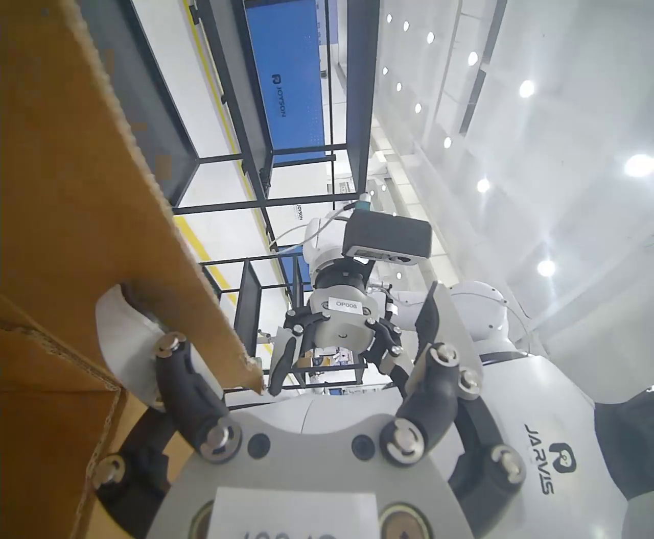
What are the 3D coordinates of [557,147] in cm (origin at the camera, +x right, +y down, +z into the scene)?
(332.4, -172.6, 305.3)

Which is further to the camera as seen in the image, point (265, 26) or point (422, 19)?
point (422, 19)

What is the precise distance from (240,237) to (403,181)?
399.9 centimetres

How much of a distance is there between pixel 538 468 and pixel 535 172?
15.415ft

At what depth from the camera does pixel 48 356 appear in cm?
14.0

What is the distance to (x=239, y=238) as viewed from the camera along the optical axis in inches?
105.15

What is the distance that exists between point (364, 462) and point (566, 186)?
462.3 cm

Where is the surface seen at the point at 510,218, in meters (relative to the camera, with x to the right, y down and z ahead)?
(3.251, -0.911, 3.875)

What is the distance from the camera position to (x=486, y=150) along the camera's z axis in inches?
156.56

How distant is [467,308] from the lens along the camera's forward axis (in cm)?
42.3

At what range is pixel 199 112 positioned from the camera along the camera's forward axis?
6.915ft

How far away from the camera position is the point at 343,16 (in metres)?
2.25

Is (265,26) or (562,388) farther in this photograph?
(265,26)

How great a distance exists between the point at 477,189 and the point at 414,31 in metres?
3.07

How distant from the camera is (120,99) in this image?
2.228ft

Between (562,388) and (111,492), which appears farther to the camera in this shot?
(562,388)

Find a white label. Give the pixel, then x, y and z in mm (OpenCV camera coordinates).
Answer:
(293, 513), at (-4, 50, 48)

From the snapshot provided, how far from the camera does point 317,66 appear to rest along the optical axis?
2.17 meters
